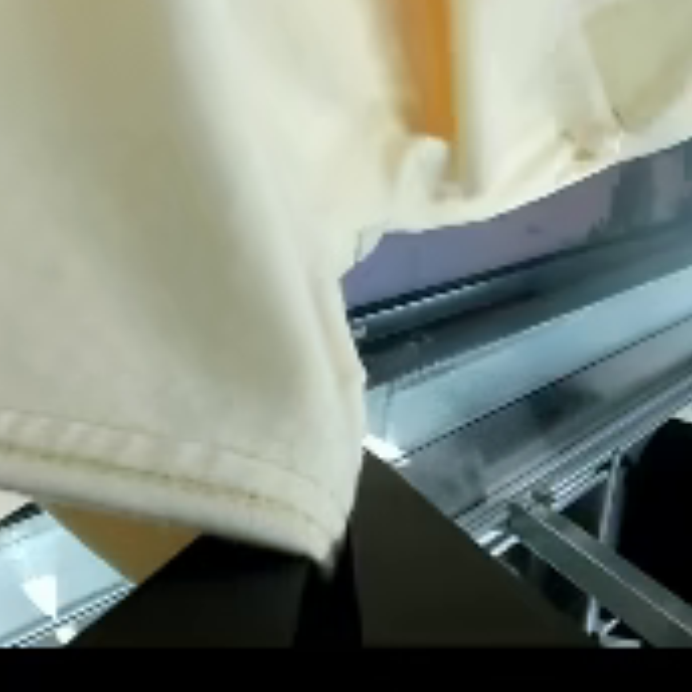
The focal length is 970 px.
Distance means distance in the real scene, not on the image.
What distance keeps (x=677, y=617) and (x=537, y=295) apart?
179 mm

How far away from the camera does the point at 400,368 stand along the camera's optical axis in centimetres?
42.8

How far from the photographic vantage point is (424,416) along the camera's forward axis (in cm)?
44.8

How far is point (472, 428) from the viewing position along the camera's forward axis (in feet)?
1.619

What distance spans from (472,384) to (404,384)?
2.38 inches

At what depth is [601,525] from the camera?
612 millimetres

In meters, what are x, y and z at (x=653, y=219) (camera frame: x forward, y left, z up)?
(0.625, -0.199, 0.082)

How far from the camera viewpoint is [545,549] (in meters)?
0.492

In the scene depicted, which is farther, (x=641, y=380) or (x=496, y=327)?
(x=641, y=380)

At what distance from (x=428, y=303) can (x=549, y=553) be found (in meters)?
0.143

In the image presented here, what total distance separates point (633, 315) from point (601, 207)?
8.3cm

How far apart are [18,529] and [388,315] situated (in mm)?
200

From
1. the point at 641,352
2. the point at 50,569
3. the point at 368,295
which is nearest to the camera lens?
the point at 50,569

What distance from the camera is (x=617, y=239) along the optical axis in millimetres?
596

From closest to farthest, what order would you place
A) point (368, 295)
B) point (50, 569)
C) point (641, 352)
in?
point (50, 569), point (368, 295), point (641, 352)

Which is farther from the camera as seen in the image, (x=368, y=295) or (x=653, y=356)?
(x=653, y=356)

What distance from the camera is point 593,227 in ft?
1.868

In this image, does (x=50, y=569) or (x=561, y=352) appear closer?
(x=50, y=569)

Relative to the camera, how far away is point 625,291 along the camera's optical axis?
1.953 ft

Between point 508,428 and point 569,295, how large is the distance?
0.084m

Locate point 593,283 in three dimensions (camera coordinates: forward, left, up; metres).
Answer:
(0.573, -0.146, 0.037)

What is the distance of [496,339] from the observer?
19.08 inches

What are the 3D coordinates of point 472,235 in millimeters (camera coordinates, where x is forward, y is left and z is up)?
(472, -62, 54)
